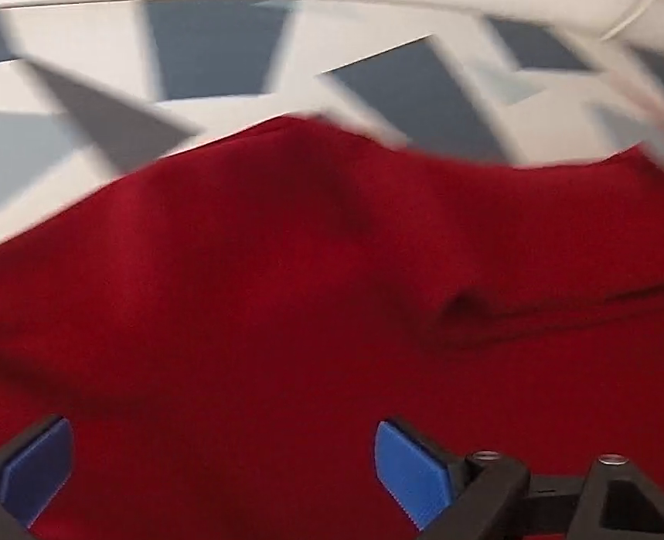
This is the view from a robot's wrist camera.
Comparing pixel <115, 22> with pixel <384, 260>, the object at greater depth is pixel <115, 22>.
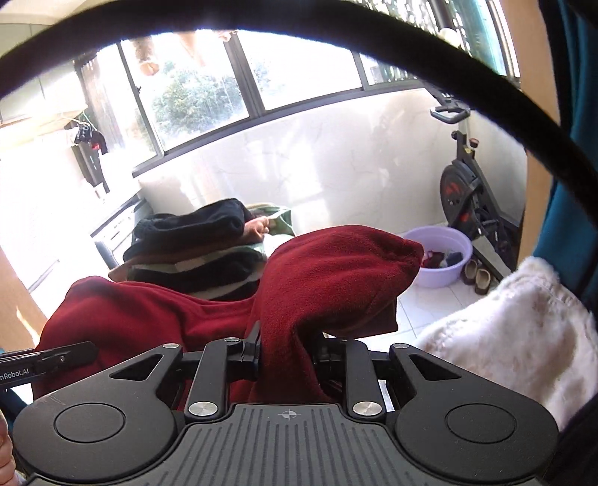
Comparing pixel <407, 227> with pixel <351, 134>, the object at greater depth is pixel <407, 227>.
